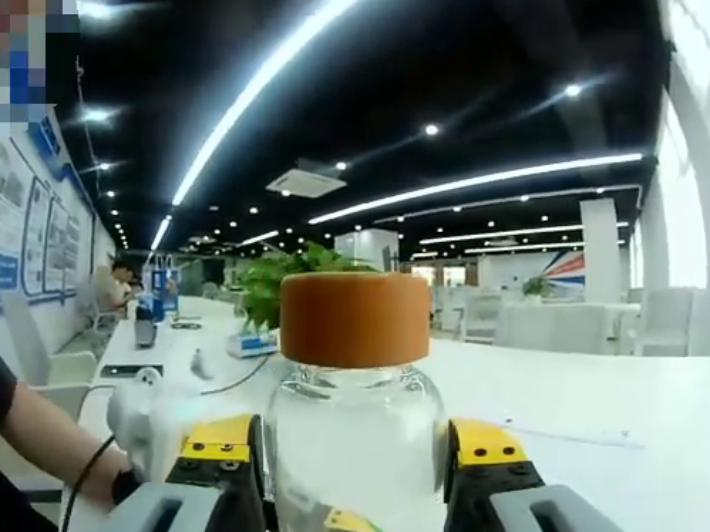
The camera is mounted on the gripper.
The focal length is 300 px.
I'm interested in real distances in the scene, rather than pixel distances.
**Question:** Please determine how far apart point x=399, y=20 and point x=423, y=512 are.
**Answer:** Approximately 249.5 cm

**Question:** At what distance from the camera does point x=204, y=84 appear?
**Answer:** Approximately 222.2 cm

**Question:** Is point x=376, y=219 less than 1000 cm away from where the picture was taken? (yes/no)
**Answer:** Yes

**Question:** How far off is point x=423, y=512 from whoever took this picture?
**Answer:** Approximately 6.9 cm

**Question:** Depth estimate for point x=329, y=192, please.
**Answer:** Approximately 484.4 cm

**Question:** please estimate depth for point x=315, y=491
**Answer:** Approximately 6.9 cm

